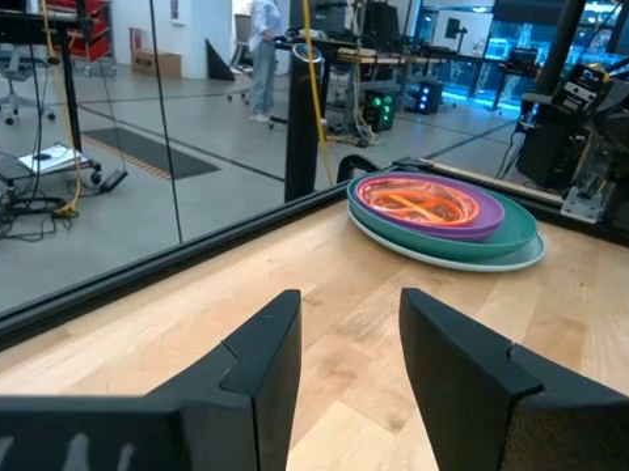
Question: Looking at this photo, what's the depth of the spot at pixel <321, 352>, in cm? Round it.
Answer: 35 cm.

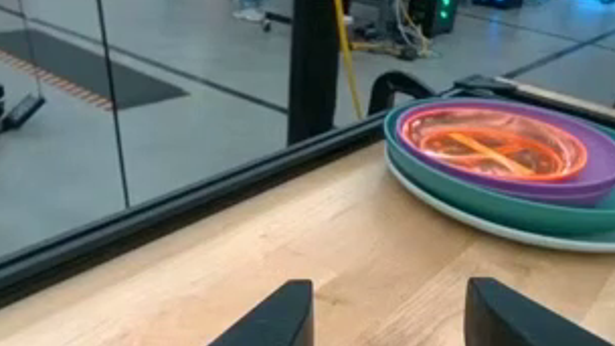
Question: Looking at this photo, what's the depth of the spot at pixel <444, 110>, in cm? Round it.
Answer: 62 cm.

